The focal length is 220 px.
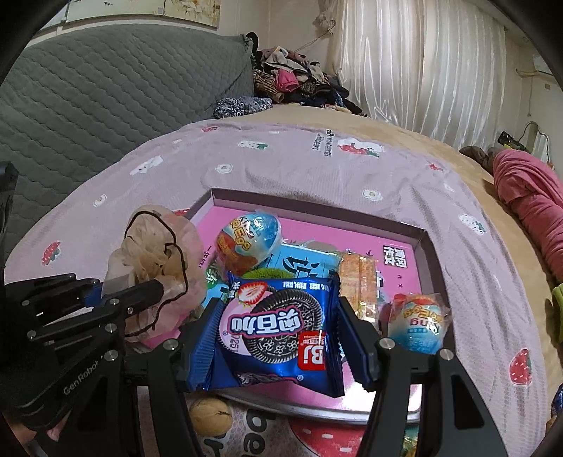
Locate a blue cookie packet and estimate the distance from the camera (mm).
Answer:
(273, 325), 100 mm

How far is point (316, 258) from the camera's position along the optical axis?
0.241 metres

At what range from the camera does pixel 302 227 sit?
0.908 feet

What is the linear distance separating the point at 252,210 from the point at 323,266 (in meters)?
0.129

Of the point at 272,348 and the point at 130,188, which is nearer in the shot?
the point at 272,348

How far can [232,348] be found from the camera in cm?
9.4

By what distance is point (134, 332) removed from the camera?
12.2 centimetres

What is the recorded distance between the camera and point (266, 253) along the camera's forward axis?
0.205 metres

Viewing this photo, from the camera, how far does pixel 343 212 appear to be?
10.44 inches

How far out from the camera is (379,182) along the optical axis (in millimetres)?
372

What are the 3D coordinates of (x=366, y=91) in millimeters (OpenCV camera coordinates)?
(872, -1550, 1635)

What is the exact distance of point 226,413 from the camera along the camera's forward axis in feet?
0.381

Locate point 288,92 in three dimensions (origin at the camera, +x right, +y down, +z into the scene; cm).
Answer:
(6.6, -113.1, 130.2)

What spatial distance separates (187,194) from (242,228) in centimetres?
19.2

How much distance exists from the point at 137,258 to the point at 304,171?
0.329m

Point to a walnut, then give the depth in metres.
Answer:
[210,417], 0.109 metres

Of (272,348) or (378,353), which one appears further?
(272,348)

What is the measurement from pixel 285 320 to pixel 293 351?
16mm

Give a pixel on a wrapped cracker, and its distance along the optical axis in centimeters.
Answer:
(357, 281), 18.5 centimeters

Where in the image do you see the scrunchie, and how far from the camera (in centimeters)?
(157, 251), 14.6 centimeters

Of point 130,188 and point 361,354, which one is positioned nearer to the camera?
point 361,354
